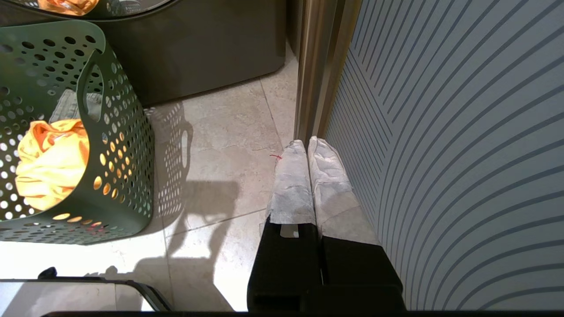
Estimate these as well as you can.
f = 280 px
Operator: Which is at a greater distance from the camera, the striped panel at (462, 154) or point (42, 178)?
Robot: point (42, 178)
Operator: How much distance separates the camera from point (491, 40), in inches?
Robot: 6.2 in
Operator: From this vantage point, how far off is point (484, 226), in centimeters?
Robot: 19.5 cm
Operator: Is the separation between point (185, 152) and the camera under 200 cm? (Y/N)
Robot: Y
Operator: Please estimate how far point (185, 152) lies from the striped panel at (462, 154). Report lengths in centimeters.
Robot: 67.4 cm
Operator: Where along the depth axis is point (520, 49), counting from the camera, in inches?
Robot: 5.6 in
